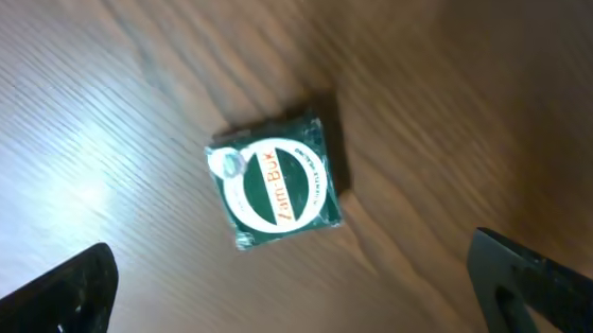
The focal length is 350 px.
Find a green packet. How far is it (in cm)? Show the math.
Position in the image: (268, 161)
Endpoints: (220, 195), (328, 167)
Size in pixels = √((328 - 220)² + (195 - 167)²) = 112 px
Physical size ≈ 6.0 cm
Distance = focal length · physical size / size in pixels = 350 · 6.0 / 112 = 18.8 cm
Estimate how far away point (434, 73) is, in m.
0.204
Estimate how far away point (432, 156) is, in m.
0.218
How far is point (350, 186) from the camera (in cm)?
21.8
